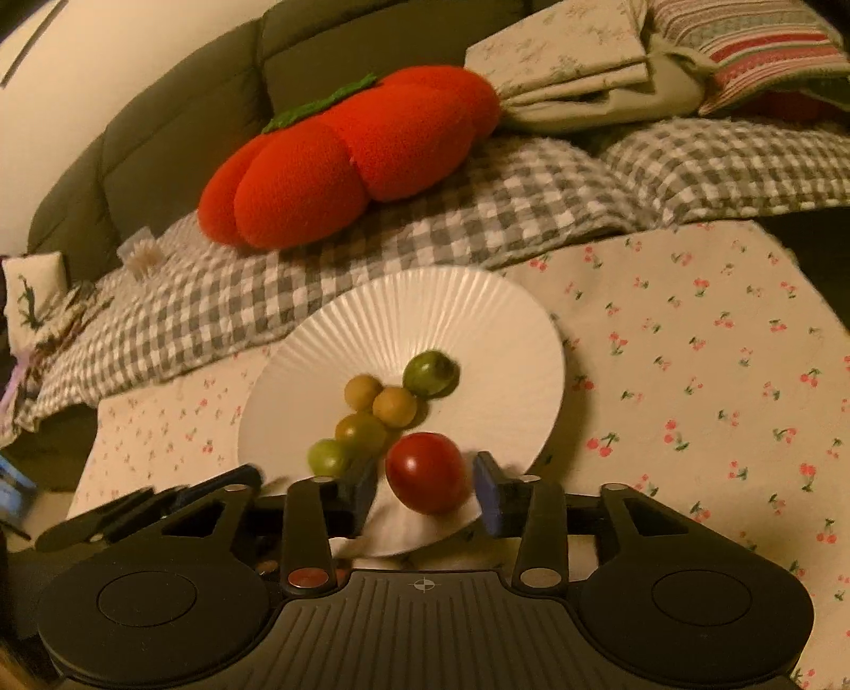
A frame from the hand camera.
Grasp planning: width of the red tomato?
A) 1.5 cm
B) 3.0 cm
Answer: B
How far is the white ribbed plate at column 482, row 319 to the red tomato at column 426, row 468?
A) 14.0 cm
B) 8.3 cm
Answer: A
How far does the red tomato lie from the point of view of this shot?
A) 14.3 cm
B) 8.7 cm
Answer: A
